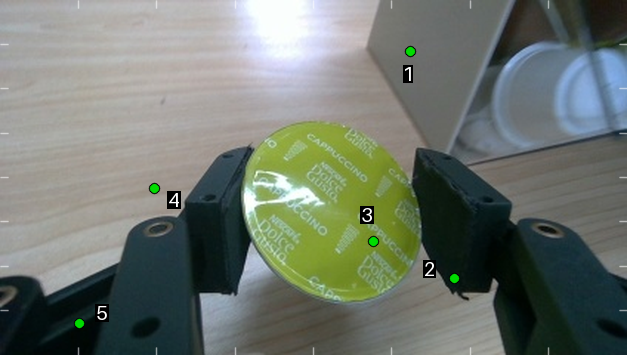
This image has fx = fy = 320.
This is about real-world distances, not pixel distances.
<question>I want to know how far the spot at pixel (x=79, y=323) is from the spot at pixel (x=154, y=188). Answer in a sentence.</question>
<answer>The distance from the spot at pixel (x=79, y=323) to the spot at pixel (x=154, y=188) is 4.5 inches.</answer>
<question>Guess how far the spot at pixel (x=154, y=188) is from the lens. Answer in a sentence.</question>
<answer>Relative to the camera, the spot at pixel (x=154, y=188) sits at a depth of 6.5 inches.</answer>
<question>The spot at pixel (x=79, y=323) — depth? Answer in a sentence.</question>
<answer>The spot at pixel (x=79, y=323) appears at a camera distance of 2.4 inches.</answer>
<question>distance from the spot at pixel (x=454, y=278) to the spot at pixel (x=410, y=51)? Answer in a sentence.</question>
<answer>Going straight from the spot at pixel (x=454, y=278) to the spot at pixel (x=410, y=51) covers 6.7 inches.</answer>
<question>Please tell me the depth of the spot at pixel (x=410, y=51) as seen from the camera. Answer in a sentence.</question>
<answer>The distance from the camera to the spot at pixel (x=410, y=51) is 8.1 inches.</answer>
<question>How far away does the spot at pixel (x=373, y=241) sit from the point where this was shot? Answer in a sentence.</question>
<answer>Seen from the camera, the spot at pixel (x=373, y=241) lies at a depth of 3.1 inches.</answer>
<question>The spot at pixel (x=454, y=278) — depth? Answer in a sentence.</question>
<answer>In this image, the depth of the spot at pixel (x=454, y=278) is roughly 3.0 inches.</answer>
